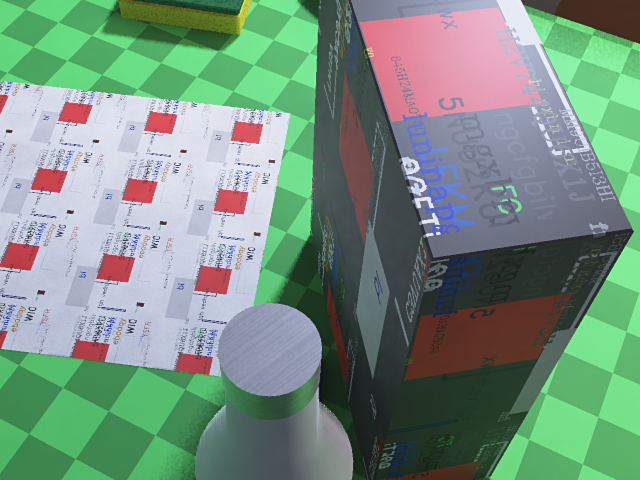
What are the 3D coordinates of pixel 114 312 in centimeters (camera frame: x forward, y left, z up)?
(51.2, 12.4, -4.4)

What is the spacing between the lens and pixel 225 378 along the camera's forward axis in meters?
0.243

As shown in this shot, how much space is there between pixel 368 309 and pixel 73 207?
0.851ft

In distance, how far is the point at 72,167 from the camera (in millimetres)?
575

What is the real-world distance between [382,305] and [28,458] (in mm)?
234

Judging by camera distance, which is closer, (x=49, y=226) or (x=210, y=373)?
(x=210, y=373)

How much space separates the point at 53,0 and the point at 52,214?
212 millimetres

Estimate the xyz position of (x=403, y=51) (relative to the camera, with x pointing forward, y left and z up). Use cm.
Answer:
(31.3, -3.1, 7.0)

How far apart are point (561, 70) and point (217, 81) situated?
0.260m

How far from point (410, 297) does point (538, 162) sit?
6.3 centimetres

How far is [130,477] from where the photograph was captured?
45.6 cm

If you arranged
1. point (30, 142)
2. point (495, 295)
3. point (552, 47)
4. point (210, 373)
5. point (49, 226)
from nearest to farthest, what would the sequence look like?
1. point (495, 295)
2. point (210, 373)
3. point (49, 226)
4. point (30, 142)
5. point (552, 47)

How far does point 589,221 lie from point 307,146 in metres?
0.340

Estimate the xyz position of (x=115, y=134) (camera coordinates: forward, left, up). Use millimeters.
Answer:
(593, 143, 74)

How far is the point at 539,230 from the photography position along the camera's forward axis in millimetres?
269

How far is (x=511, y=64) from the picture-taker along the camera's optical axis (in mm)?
311

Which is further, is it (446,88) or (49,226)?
(49,226)

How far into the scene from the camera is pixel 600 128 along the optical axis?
24.04 inches

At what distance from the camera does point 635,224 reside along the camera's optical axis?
1.846 ft

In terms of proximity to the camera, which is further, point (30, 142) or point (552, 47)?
point (552, 47)

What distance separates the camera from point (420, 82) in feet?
0.998

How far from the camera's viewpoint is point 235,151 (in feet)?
1.927

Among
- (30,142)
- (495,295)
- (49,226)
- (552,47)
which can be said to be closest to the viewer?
(495,295)
